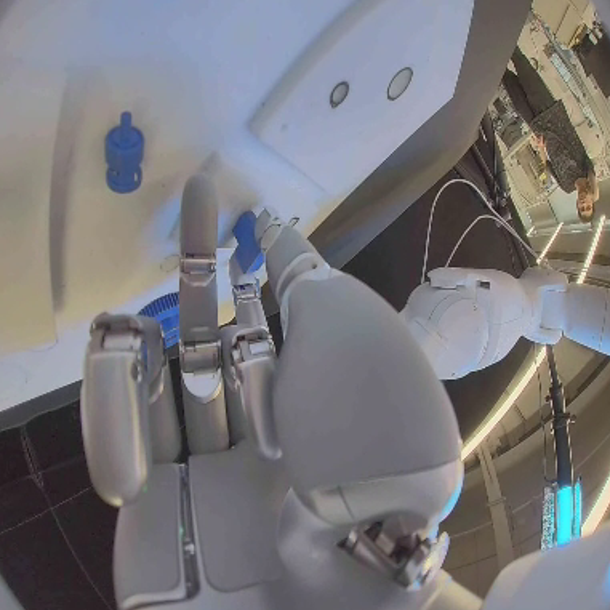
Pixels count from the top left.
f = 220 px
Depth to pixel (x=317, y=77), please. [centimeters]
7.7
which one closer to camera, pixel (x=216, y=108) or pixel (x=463, y=412)?
pixel (x=216, y=108)
closer to camera: pixel (x=216, y=146) or pixel (x=136, y=162)?
pixel (x=136, y=162)
